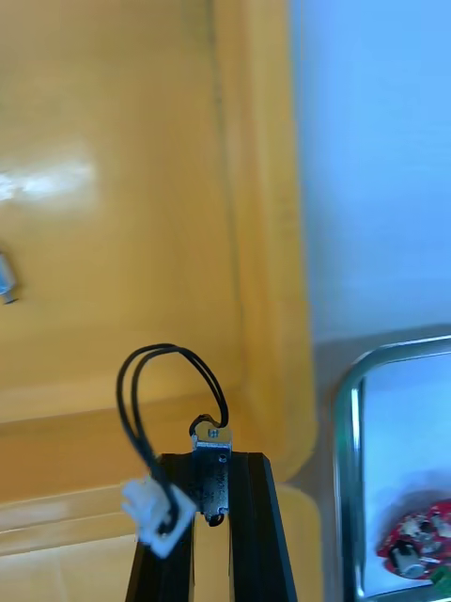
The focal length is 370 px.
<question>Please tell me the depth of pixel (326,160) as seen from the camera. (in centimeters) Return JSON.</question>
<answer>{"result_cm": 21.6}</answer>
<question>Give me the depth of pixel (58,561). (in centimeters) Return JSON.</question>
<answer>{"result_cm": 25.5}</answer>
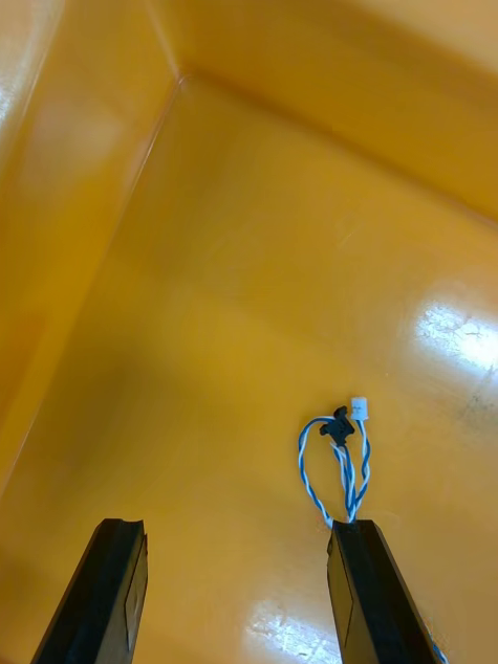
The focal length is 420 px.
<question>Please tell me the depth of pixel (183,36) as seen from the camera. (in centimeters) Return JSON.</question>
<answer>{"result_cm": 12.9}</answer>
<question>Give me the depth of pixel (334,646). (in centimeters) Return JSON.</question>
<answer>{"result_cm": 17.9}</answer>
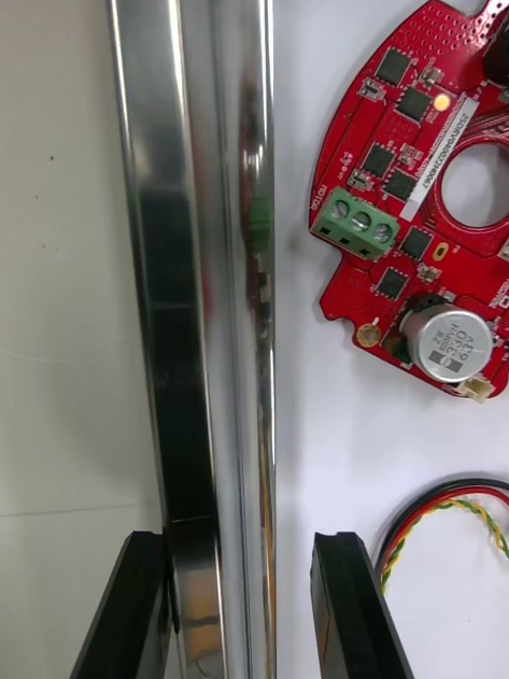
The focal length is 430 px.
<question>Please tell me the depth of the circuit board @ (422,200) as seen from the camera. (in centimeters) Return JSON.</question>
<answer>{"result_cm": 9.7}</answer>
<question>Give me the depth of pixel (211,368). (in centimeters) Return JSON.</question>
<answer>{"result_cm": 8.0}</answer>
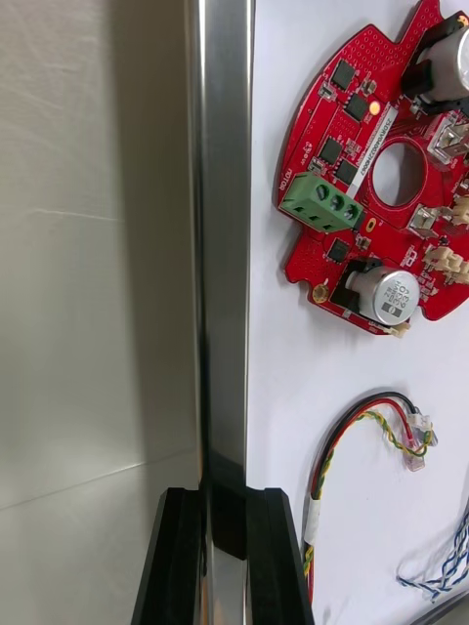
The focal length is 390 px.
<question>Please tell me the depth of the circuit board @ (380,175) as seen from the camera. (in centimeters) Return JSON.</question>
<answer>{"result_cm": 13.0}</answer>
<question>Give me the depth of pixel (123,109). (in centimeters) Return JSON.</question>
<answer>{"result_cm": 8.3}</answer>
